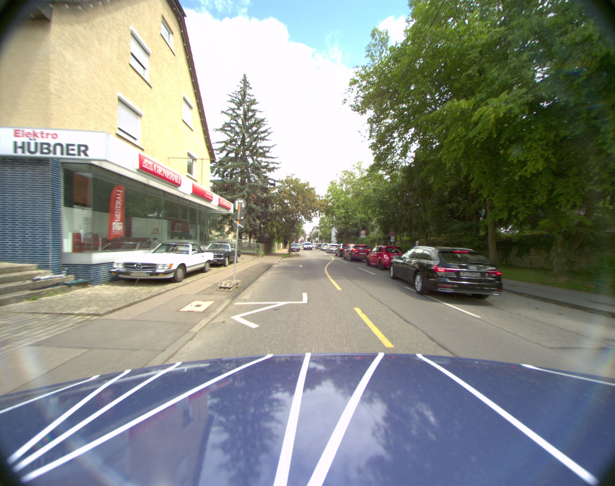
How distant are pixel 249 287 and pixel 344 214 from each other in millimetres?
40144

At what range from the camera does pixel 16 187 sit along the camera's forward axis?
5.57 meters

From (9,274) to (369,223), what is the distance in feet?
128

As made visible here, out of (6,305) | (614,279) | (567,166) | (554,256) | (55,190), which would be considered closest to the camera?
(6,305)

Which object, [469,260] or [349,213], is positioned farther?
[349,213]

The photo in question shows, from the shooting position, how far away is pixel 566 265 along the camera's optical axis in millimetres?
11187

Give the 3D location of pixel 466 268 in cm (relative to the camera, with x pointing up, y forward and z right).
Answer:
(-58, 531, 387)

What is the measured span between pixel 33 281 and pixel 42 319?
2.20 metres

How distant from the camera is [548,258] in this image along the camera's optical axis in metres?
12.0

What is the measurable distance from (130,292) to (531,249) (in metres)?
19.7

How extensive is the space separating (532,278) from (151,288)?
15.9 meters

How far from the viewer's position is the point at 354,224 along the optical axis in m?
50.0

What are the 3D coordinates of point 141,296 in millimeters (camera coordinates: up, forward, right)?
(-1401, 5946, -4609)

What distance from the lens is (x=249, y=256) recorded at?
21188mm

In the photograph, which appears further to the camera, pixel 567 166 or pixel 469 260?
pixel 567 166

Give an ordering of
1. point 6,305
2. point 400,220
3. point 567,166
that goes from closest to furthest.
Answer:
point 6,305
point 567,166
point 400,220

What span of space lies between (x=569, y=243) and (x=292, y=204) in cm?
1918

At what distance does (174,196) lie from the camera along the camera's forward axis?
993 cm

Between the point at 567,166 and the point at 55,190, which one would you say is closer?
the point at 55,190

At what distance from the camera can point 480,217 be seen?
1454 cm

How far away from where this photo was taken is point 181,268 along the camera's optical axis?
7.58 metres

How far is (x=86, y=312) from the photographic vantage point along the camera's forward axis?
4.57 metres

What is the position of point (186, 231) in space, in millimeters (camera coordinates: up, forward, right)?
(824, 12638, -7133)
